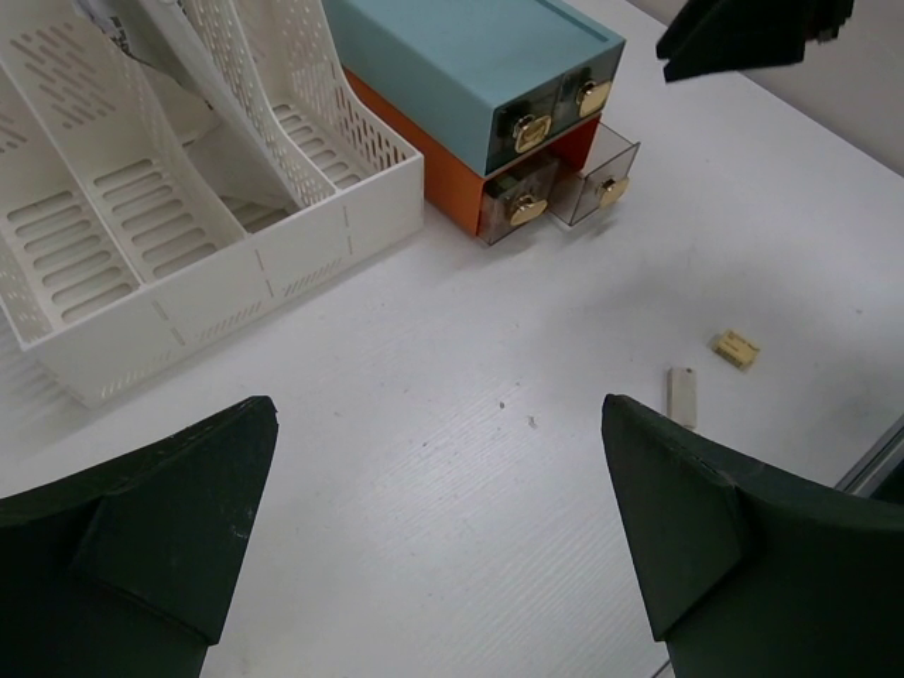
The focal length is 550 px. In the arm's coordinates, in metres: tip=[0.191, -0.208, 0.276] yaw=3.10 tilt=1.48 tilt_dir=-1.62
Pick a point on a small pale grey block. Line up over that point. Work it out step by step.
Small pale grey block: pixel (682, 377)
Spot straight below the gripper: (425, 593)
Offset right in the picture ≈ 0.212 m
Offset up in the picture ≈ 0.168 m
Picture right, in the arm's axes = (cos(yaw), sin(yaw)) = (cos(3.10), sin(3.10)) = (-0.999, 0.042)
Picture up, in the arm's axes = (-sin(yaw), cos(yaw)) = (-0.042, -0.999)
Move = offset right · picture right + offset up · picture up = 0.212 · (-0.999, 0.042) + 0.168 · (-0.042, -0.999) = (-0.219, -0.159) m
Target = tip + move = (0.191, -0.208) + (-0.219, -0.159) = (-0.028, -0.367) m
Distance to move = √((-0.219)² + (-0.159)²) = 0.271 m
Lined up before the move (within 0.02 m)? 0.271 ≥ 0.02, so no
